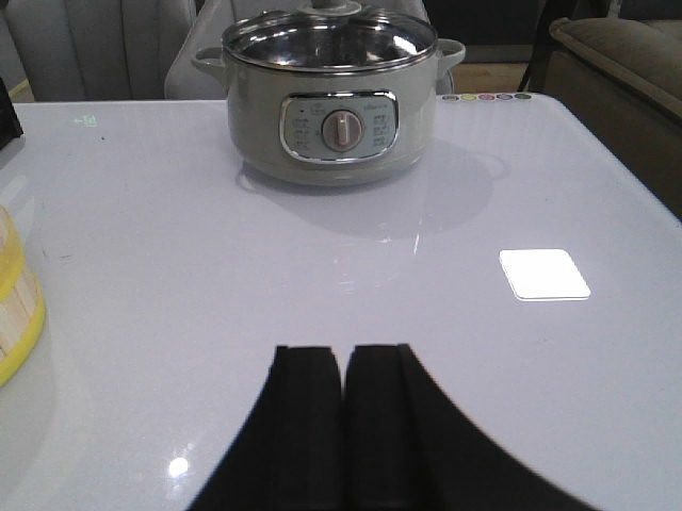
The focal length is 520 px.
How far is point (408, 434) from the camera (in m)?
0.091
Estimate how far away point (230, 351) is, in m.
0.401
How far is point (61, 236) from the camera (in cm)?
52.8
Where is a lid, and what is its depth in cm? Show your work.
Position in the image: (373, 37)
Opposite edges: (224, 46), (436, 35)
Apparent size = √((436 − 224)² + (46 − 35)²) = 212 px
True size ≈ 23.2 cm
Depth = focal length × true size / apparent size = 520 × 23.2 / 212 = 56.9 cm
